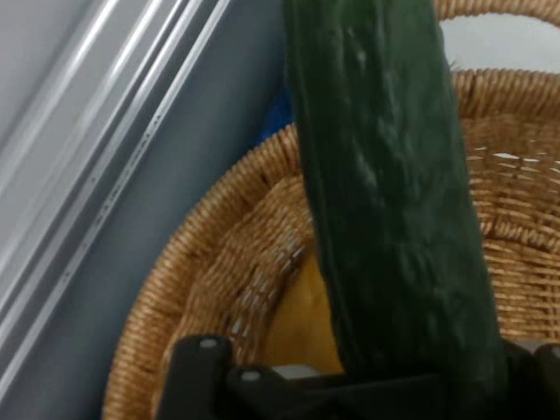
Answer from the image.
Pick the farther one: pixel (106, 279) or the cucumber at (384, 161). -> pixel (106, 279)
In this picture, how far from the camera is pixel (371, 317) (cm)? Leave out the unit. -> 14.3
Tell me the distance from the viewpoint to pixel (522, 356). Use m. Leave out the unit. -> 0.142
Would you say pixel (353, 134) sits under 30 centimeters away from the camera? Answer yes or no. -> yes
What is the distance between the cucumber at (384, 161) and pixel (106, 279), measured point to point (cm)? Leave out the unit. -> 42.7
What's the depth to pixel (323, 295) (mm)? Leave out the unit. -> 270
